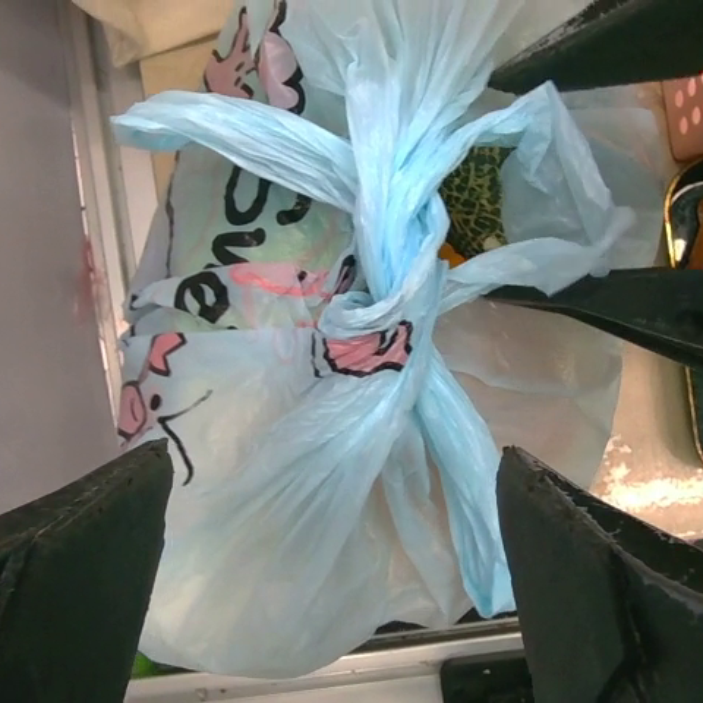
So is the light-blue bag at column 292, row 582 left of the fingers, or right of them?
Compared with the jaws, the light-blue bag at column 292, row 582 is off to the left.
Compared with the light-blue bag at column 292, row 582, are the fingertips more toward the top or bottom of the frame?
The fingertips are nearer the top of the frame than the light-blue bag at column 292, row 582.
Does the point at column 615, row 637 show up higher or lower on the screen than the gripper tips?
In the photo, the point at column 615, row 637 appears lower than the gripper tips.
